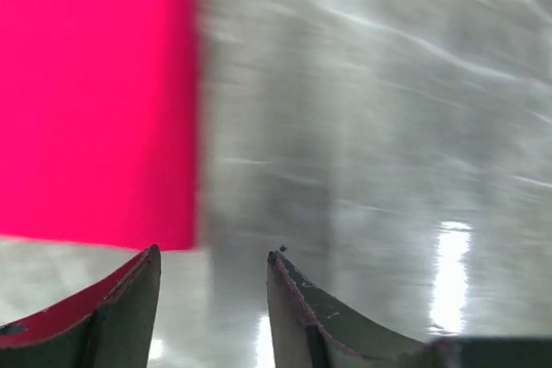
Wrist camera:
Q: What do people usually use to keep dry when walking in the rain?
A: An umbrella or raincoat
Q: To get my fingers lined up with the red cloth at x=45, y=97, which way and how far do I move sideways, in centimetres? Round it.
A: It's 9 cm to the left.
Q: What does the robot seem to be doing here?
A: It seems to be holding its open gripper over a surface near a flat item, perhaps to handle it, though the exact task isn't clear.
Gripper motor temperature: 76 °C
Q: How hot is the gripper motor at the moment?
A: 76 °C
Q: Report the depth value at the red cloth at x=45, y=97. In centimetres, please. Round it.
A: About 21 cm.
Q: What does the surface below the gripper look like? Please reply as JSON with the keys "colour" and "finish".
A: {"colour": "grey", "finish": "shiny"}
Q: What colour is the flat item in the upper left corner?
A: It is a bright pinkish red.
